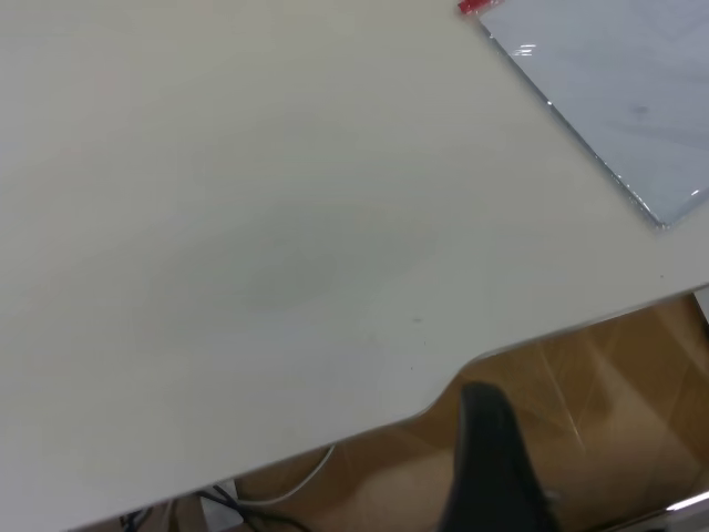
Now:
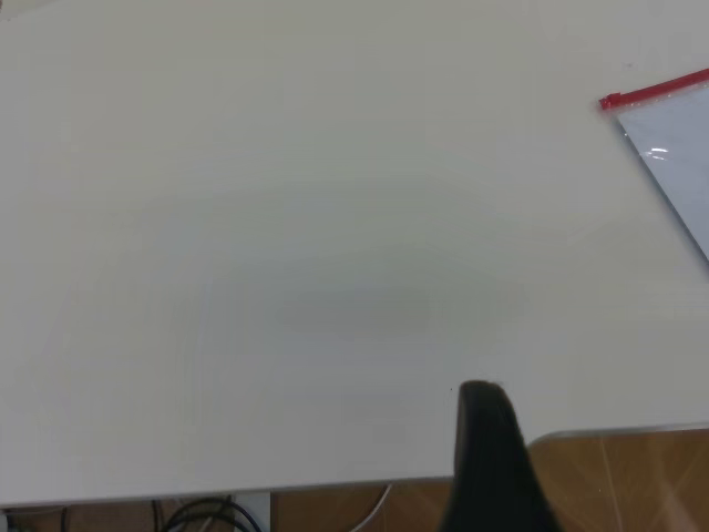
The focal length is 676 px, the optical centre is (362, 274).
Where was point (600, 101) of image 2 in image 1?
[460, 6]
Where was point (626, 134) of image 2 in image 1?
[491, 36]
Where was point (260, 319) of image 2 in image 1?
[161, 314]
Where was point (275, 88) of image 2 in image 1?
[114, 57]
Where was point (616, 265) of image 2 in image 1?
[507, 175]
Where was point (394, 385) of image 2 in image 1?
[316, 348]
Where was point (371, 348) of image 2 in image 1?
[284, 316]
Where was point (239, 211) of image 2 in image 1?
[109, 203]
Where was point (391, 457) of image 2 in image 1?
[328, 420]
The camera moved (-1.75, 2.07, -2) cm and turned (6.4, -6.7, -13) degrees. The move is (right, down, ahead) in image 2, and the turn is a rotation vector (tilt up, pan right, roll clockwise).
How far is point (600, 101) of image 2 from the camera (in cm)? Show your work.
Match in image 1: (460, 6)
Lens distortion: small
Without the rotation = (460, 6) rotated by (-6.4, 6.7, 13) degrees = (587, 120)
Parallax in y = 120 − 101 = 19 px
Pixels from centre = 120 − 274 = -154 px
Depth = (focal length × move down − pixels from centre × move ahead) / parallax = (676 × 2.07 − (-154) × (-2)) / 19 = (1399.32 − 308) / 19 = 1091.32 / 19 = 57.4 cm
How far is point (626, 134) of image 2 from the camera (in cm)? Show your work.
Match in image 1: (491, 36)
Lens distortion: small
Without the rotation = (491, 36) rotated by (-6.4, 6.7, 13) degrees = (612, 155)
Parallax in y = 155 − 134 = 21 px
Pixels from centre = 155 − 274 = -119 px
Depth = (focal length × move down − pixels from centre × move ahead) / parallax = (676 × 2.07 − (-119) × (-2)) / 21 = (1399.32 − 238) / 21 = 1161.32 / 21 = 55.3 cm
